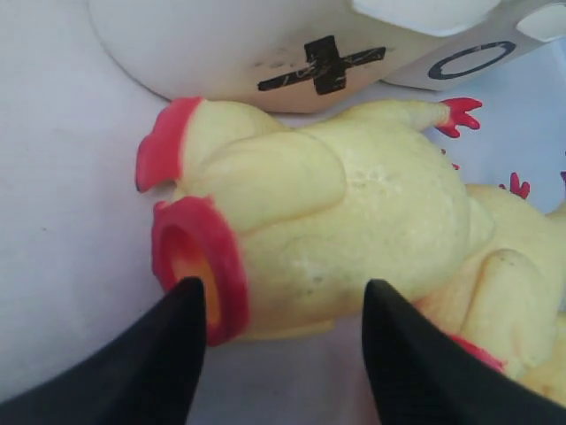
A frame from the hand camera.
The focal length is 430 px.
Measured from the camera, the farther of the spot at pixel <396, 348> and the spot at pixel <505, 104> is the spot at pixel <505, 104>.
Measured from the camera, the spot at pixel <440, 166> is 7 in away.
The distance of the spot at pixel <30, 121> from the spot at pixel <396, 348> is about 6 in.
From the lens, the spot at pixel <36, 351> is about 5 in away.
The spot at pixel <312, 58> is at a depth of 7 in.
